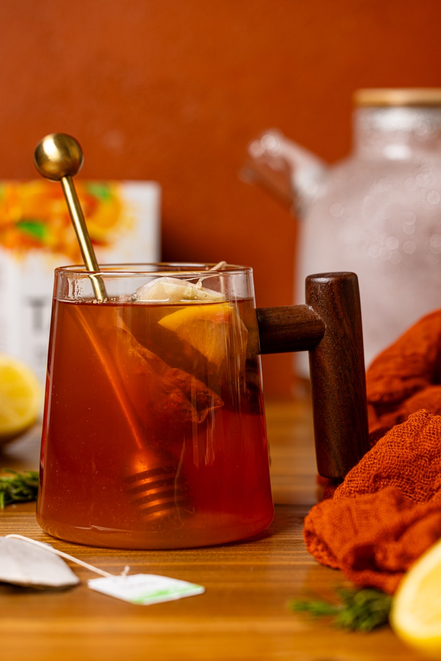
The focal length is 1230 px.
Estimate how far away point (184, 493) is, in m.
0.465
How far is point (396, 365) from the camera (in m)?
0.567
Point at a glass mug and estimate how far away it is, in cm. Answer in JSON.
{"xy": [184, 401], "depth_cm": 46.5}
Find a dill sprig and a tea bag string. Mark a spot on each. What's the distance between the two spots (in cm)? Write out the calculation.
Dill sprig: at (350, 609), depth ≈ 40.4 cm
Tea bag string: at (67, 556), depth ≈ 45.7 cm
Gap across the image ≈ 10.0 cm
Depth gap = 45.7 − 40.4 = 5.3 cm
Distance = √(gap across the image² + depth gap²) = √(10.0² + 5.3²) = 11.3 cm
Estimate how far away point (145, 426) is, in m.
0.464
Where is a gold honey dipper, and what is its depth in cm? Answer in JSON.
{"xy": [142, 463], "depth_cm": 46.4}
